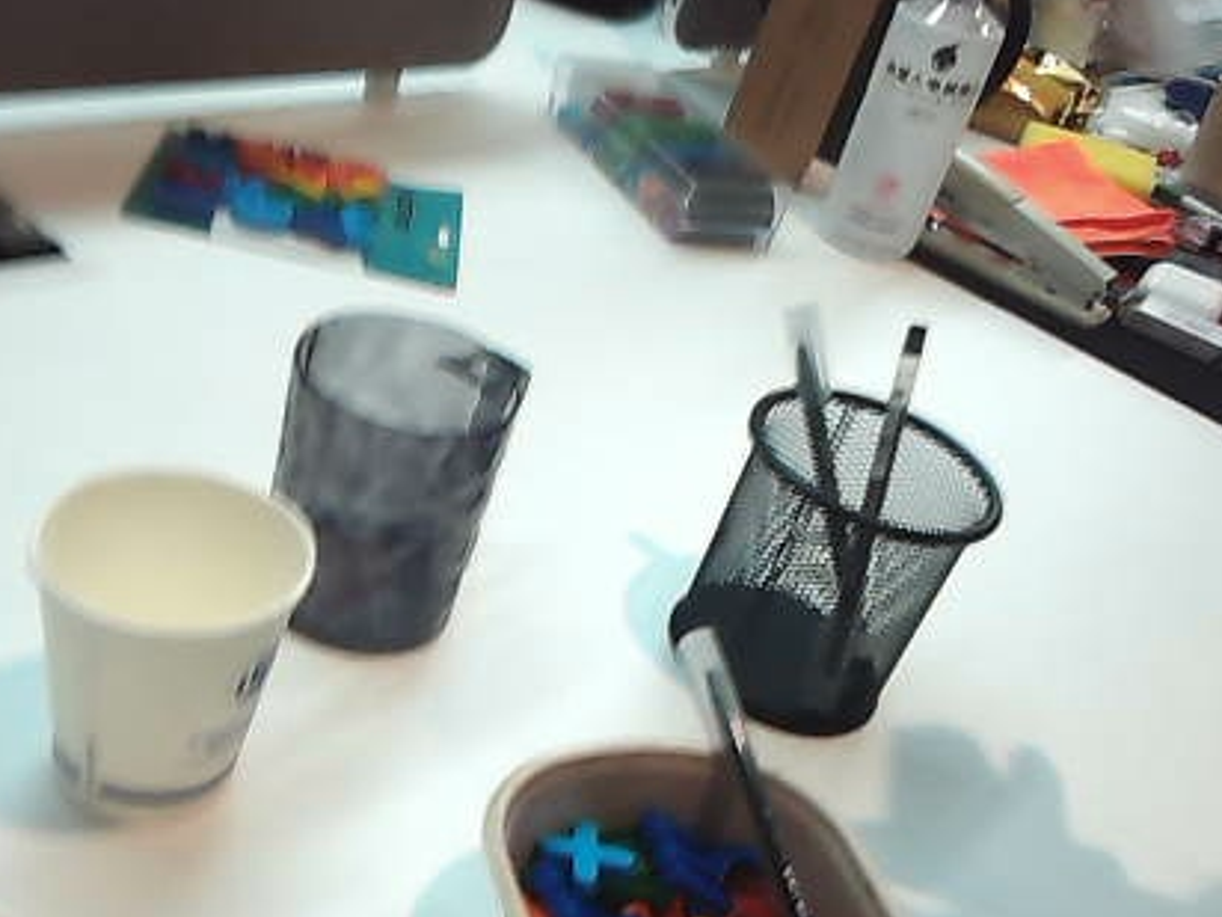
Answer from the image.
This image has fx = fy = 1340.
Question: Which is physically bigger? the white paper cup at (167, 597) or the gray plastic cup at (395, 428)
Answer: The gray plastic cup is larger.

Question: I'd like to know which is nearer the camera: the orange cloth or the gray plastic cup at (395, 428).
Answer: It's the gray plastic cup.

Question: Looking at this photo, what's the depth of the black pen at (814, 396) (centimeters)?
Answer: The black pen at (814, 396) sits about 48 centimetres away.

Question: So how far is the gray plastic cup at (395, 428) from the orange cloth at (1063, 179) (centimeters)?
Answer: I'd say 78 centimetres.

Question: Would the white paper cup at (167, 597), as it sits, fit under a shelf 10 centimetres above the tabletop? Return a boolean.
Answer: True

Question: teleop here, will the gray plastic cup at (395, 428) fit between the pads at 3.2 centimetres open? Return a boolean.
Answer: False

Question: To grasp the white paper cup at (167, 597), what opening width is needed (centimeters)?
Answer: Around 6 centimetres across.

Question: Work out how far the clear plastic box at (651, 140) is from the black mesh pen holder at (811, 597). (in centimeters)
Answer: Roughly 48 centimetres.

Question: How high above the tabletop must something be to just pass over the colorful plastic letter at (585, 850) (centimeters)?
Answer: It reaches 3 centimetres.

